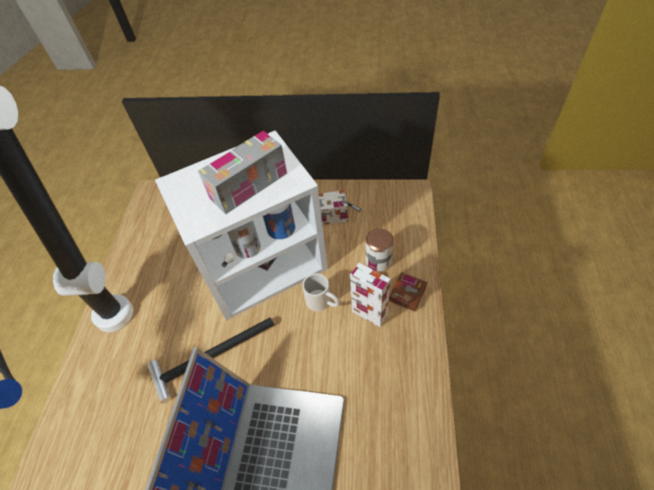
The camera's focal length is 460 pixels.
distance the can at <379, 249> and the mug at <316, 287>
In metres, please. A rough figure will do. approx. 0.2 m
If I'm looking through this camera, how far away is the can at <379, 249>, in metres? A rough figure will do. approx. 1.2 m
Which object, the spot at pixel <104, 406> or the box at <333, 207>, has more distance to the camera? the box at <333, 207>
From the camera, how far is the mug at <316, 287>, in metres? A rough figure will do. approx. 1.3 m
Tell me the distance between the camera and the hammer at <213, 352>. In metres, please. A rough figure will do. approx. 1.2 m
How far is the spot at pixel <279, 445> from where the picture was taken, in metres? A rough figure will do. approx. 1.0 m
